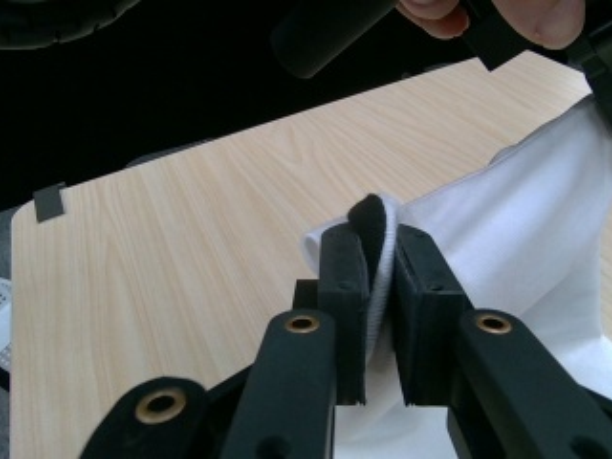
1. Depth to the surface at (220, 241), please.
About 31.9 cm.
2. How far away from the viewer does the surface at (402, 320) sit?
About 8.2 cm.
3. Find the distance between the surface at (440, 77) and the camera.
About 47.8 cm.
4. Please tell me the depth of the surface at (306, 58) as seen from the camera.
About 15.9 cm.
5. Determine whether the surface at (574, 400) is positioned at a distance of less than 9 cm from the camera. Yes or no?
Yes.
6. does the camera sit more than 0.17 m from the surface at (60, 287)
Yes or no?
Yes.
